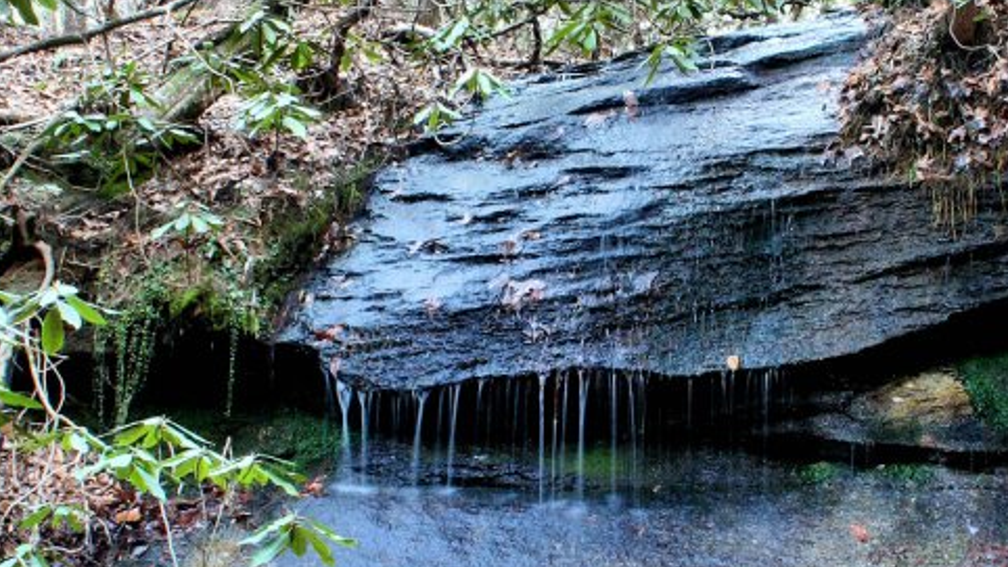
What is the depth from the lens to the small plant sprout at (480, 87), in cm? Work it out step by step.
Edge pixels: (454, 87), (502, 87)
True size across the line of sight ~ 34.0 cm
Size in pixels = 502 - 454 = 48 px
Focal length ~ 1130 px
Depth = focal length * true size / size in pixels = 1130 * 34.0 / 48 = 800.4 cm
